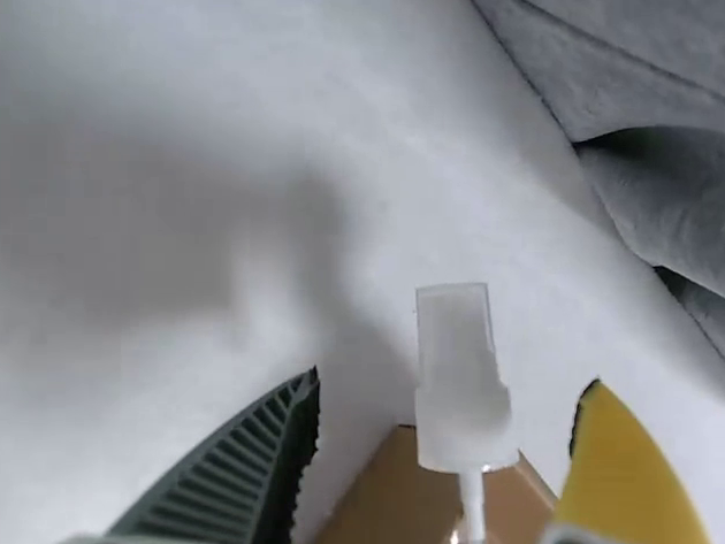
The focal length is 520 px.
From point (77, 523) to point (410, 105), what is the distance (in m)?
0.185

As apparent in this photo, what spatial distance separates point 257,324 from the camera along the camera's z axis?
173 millimetres

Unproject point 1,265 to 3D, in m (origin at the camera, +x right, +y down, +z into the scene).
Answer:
(-0.094, -0.002, 0.136)

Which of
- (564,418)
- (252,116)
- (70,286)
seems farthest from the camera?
(564,418)

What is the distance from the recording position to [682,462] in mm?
298

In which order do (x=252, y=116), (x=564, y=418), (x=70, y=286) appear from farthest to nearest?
(x=564, y=418), (x=252, y=116), (x=70, y=286)

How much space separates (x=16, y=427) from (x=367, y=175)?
0.455ft

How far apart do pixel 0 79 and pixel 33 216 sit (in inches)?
1.49

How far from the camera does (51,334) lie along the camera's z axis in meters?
0.141

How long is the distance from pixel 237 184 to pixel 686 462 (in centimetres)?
29.5

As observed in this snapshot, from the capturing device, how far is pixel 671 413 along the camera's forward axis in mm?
296

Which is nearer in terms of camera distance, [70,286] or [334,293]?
[70,286]

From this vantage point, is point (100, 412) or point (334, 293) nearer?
point (100, 412)

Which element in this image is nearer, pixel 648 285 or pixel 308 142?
pixel 308 142

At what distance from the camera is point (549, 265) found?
255mm

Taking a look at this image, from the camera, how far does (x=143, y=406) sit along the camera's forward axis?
0.498ft

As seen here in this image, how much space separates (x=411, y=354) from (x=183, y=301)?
0.089 m

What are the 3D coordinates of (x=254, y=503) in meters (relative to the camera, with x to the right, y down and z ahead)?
(-0.017, 0.036, 0.080)

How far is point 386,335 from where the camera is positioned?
198 millimetres

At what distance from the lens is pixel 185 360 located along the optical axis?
159mm

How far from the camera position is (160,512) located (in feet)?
0.255

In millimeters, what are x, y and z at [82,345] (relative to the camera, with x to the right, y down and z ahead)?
(-78, 21, 145)

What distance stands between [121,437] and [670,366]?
0.290 metres
